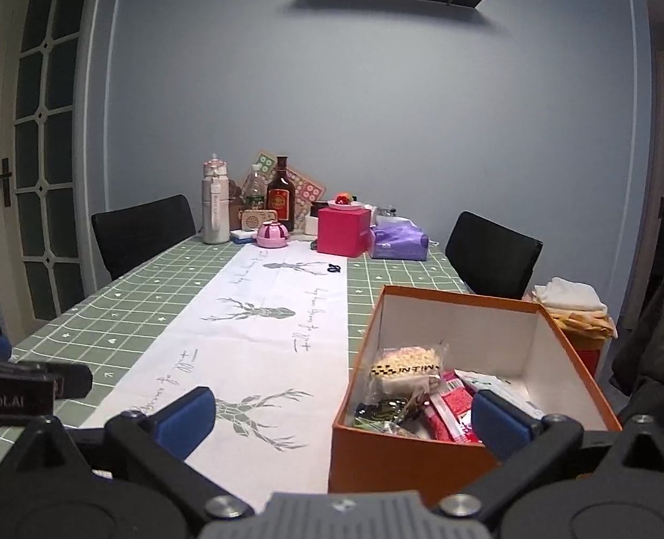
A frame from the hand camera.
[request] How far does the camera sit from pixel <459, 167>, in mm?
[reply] 1288 millimetres.
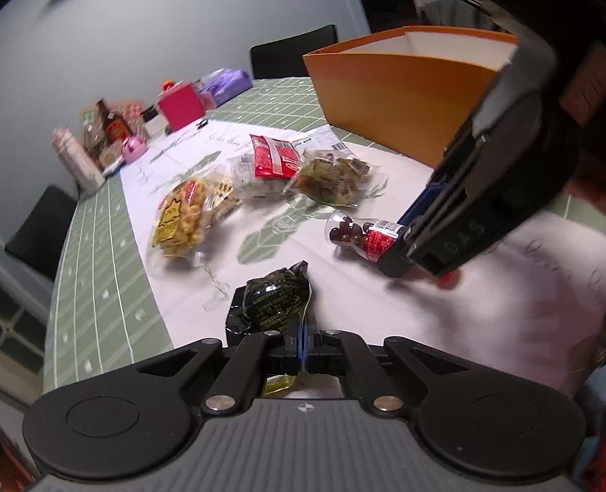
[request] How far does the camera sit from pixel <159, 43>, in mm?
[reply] 806 millimetres.
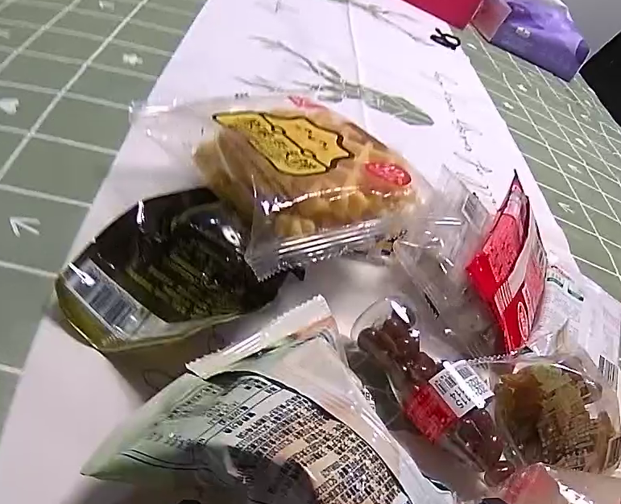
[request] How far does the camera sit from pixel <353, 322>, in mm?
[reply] 264 millimetres.
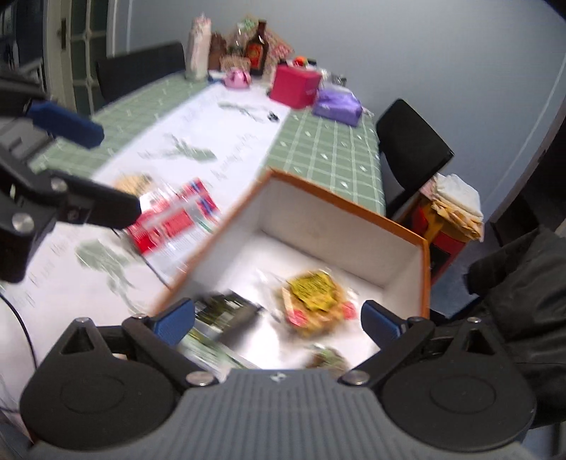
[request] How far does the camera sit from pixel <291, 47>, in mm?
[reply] 878 millimetres.
